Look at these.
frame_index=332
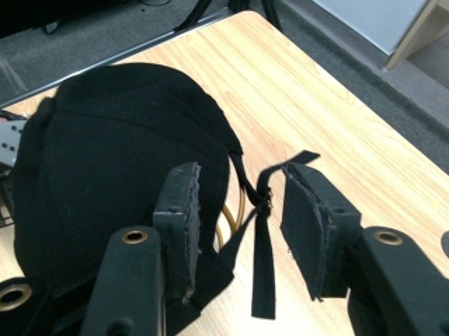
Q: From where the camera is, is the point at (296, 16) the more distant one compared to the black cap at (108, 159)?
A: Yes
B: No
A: A: Yes
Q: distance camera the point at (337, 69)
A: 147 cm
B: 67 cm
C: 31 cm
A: A: 147 cm
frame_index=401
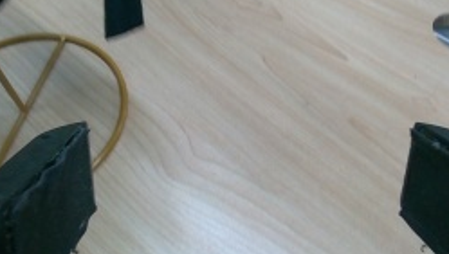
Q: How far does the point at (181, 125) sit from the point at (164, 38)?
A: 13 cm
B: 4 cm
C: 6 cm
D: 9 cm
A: D: 9 cm
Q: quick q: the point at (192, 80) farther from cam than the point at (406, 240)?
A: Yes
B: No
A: A: Yes
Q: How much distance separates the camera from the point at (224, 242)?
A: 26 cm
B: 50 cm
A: A: 26 cm
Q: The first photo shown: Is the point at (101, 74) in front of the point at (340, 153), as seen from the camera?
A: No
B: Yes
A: B: Yes
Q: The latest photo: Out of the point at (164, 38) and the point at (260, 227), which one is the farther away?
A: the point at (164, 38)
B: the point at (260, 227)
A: A: the point at (164, 38)
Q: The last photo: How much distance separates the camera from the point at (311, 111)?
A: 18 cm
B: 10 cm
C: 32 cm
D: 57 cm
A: C: 32 cm
